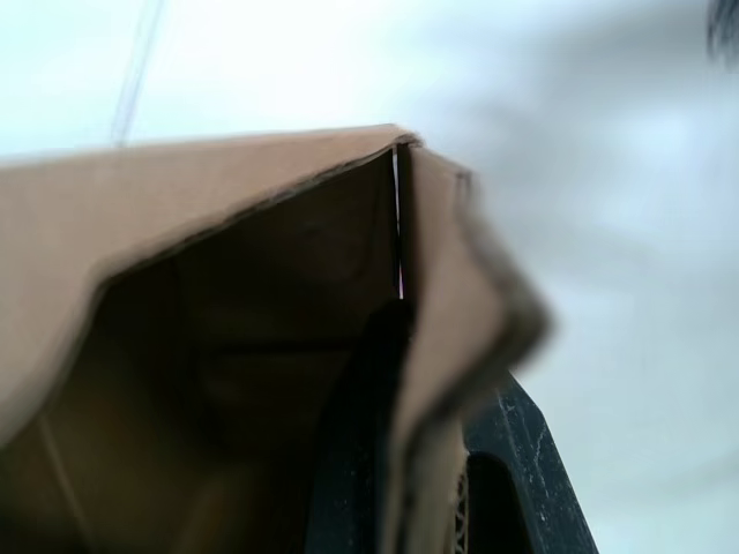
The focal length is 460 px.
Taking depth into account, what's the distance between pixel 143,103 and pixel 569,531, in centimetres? The distance is about 28.3 centimetres.
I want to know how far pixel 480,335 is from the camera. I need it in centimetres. About 6.9 centimetres.
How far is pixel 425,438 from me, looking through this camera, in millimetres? Around 64 millimetres.
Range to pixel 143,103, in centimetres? About 25.6 centimetres.
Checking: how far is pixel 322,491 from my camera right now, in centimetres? Maybe 5.6 centimetres.
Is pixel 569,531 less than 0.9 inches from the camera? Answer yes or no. no
